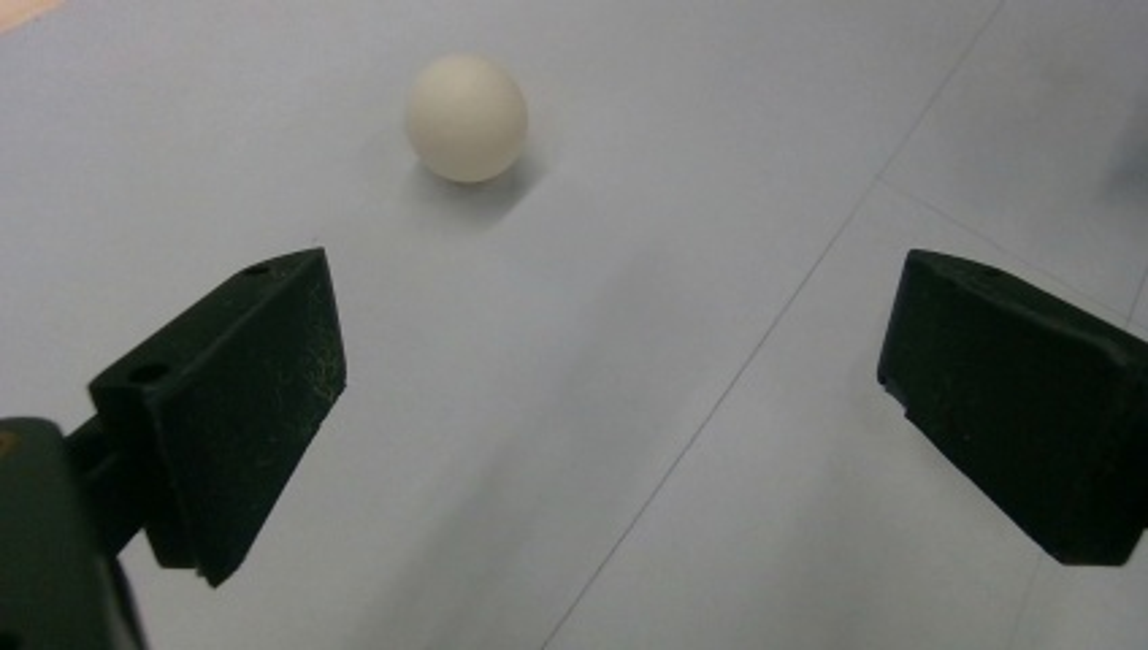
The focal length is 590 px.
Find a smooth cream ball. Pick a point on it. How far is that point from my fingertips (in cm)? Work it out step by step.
Where the fingertips would meet: pixel (599, 299), depth ≈ 10.8 cm
Smooth cream ball: pixel (467, 101), depth ≈ 17.5 cm
Ahead = object depth - fingertip depth = 17.5 - 10.8 = 6.7 cm
Right of the fingertips ≈ -3.7 cm
Down from the fingertips ≈ -6.2 cm
Total distance = √(ahead² + right² + down²) = √(6.7² + (-3.7)² + (-6.2)²) = 9.8 cm
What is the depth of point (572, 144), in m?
0.216
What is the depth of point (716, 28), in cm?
25.3
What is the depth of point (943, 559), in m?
0.155
